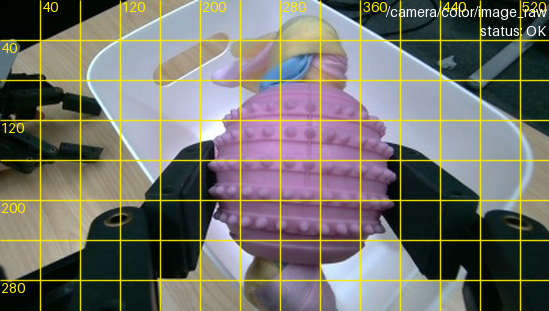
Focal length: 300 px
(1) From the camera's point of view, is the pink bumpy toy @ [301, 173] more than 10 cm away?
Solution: No.
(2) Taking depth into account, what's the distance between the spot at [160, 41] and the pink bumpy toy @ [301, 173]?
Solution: 21.8 cm.
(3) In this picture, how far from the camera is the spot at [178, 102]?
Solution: 29.2 cm.
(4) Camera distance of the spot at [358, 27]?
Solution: 22.9 cm.
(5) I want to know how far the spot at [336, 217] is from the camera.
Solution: 7.6 cm.
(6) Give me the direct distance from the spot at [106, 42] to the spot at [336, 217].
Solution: 49.0 cm.
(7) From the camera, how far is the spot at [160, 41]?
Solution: 24.0 cm.
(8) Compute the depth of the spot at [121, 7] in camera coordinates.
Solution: 48.0 cm.
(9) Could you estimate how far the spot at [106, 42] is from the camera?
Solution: 44.0 cm.
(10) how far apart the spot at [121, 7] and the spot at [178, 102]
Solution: 31.1 cm.
